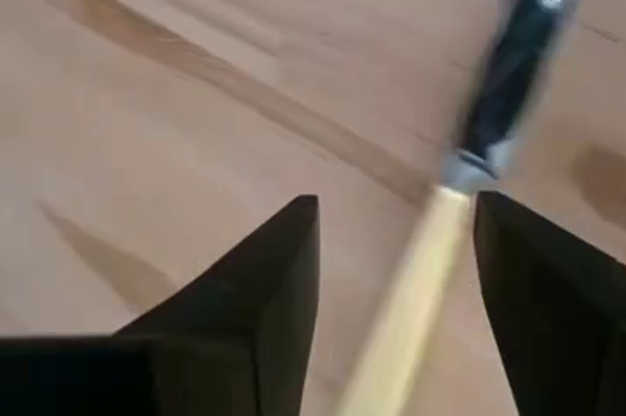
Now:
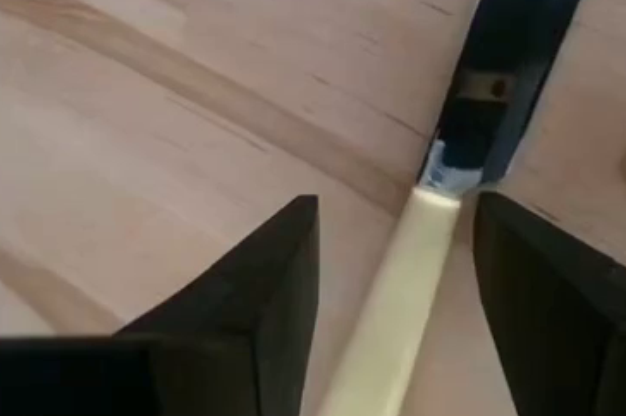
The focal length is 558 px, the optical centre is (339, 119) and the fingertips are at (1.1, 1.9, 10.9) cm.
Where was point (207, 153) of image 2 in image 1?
[284, 160]
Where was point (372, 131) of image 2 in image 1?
[405, 145]
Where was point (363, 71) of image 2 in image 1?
[403, 104]
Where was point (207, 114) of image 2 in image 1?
[287, 131]
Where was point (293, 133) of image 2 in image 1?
[349, 146]
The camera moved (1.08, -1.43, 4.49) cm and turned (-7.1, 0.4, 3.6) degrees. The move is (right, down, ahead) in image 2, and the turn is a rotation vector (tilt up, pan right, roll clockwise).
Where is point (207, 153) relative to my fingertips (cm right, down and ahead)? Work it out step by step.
In image 1: (284, 160)
Lens distortion: small
Corrected for the turn = (284, 160) rotated by (7.1, -0.4, -3.6) degrees = (281, 94)
Disparity in x = 281 − 207 = 74 px
Pixels from centre = 281 − 339 = -58 px
Depth = (focal length × move right − pixels from centre × move ahead) ÷ disparity = (558 × 1.08 − (-58) × 4.49) ÷ 74 = (602.64 − (-260.42)) ÷ 74 = 863.06 ÷ 74 = 11.7 cm
Right of the camera = (x − centre x) × depth ÷ focal length = (207 − 339) × 11.7 ÷ 558 = -2.8 cm
Down from the camera = (y − centre y) × depth ÷ focal length = (153 − 119) × 11.7 ÷ 558 = 0.7 cm
From the fingertips = (right, down, depth) − fingertips = (-2.8, 0.7, 11.7) − (1.1, 1.9, 10.9) = (-3.9, -1.2, 0.8) cm
Is that point where the fingertips would close? maybe
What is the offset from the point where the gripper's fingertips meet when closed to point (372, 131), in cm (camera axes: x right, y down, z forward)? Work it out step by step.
In image 1: (405, 145)
Lens distortion: small
Corrected for the turn = (405, 145) rotated by (7.1, -0.4, -3.6) degrees = (401, 72)
Disparity in y = 72 − 131 = -59 px
Pixels from centre = 72 − 119 = -47 px
Depth = (focal length × move down − pixels from centre × move ahead) ÷ disparity = (558 × (-1.43) − (-47) × 4.49) ÷ (-59) = (-797.94 − (-211.03)) ÷ (-59) = -586.91 ÷ (-59) = 9.9 cm
Right of the camera = (x − centre x) × depth ÷ focal length = (372 − 339) × 9.9 ÷ 558 = 0.6 cm
Down from the camera = (y − centre y) × depth ÷ focal length = (131 − 119) × 9.9 ÷ 558 = 0.2 cm
From the fingertips = (right, down, depth) − fingertips = (0.6, 0.2, 9.9) − (1.1, 1.9, 10.9) = (-0.5, -1.7, -1.0) cm
Is that point where the fingertips would close? no
